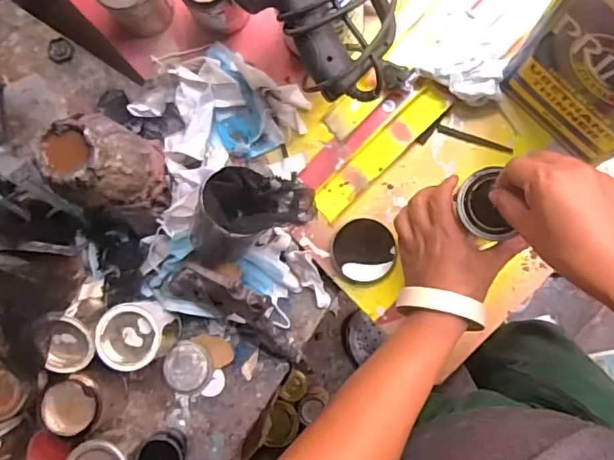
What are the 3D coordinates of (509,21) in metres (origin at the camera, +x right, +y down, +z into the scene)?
(0.248, -0.257, 0.610)

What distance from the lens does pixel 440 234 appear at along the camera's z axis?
1.643 feet

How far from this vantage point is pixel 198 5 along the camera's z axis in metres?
0.605

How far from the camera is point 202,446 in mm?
652

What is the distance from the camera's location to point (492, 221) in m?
0.488

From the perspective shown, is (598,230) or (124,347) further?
(124,347)

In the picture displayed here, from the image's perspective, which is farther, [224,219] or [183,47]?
[183,47]

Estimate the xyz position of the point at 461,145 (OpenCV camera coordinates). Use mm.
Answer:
(191, -104, 620)

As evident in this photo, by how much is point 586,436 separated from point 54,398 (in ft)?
1.808

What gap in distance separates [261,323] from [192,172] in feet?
0.666

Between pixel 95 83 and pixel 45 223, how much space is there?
195 millimetres

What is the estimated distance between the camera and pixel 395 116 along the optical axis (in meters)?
0.629

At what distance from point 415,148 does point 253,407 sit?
38.0cm

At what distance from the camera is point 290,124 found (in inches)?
25.29

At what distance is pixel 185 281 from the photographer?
0.595 m

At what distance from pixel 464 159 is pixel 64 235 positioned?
503 millimetres

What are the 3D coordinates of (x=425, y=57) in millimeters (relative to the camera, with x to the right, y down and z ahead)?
(143, -209, 608)

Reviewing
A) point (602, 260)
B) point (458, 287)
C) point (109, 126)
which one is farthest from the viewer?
point (109, 126)

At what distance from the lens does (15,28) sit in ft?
2.273

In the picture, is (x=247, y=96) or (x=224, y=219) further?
(x=247, y=96)

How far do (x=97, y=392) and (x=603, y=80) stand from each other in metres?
0.618

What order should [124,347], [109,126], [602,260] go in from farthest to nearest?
[124,347], [109,126], [602,260]

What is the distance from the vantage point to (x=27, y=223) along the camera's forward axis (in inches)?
25.42
